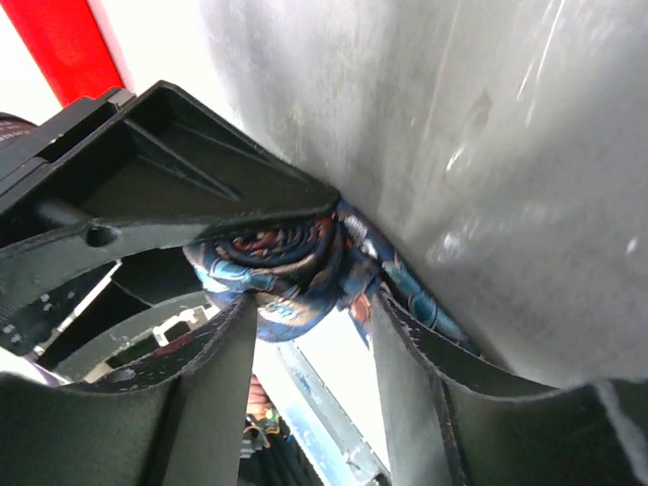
The camera sees pixel column 447, row 27 at a depth of 79 mm.
In this image, the depth of pixel column 616, row 137 is roughly 63 mm.
The 3D distance between pixel column 604, row 346 and pixel column 444, row 63 comes to 69 mm.
As for pixel column 373, row 287 and pixel column 604, row 346, the farther away is pixel column 373, row 287.
Pixel column 444, row 63 sits 83 mm from the camera.
Comparing how far pixel column 614, row 288 and pixel column 540, row 438 are from the camera, the nearer is pixel column 540, row 438.
The vector from pixel column 614, row 288 to pixel column 447, row 27 has a length of 60 mm.
Going straight from pixel column 540, row 438 to pixel column 373, row 287 covers 98 mm.
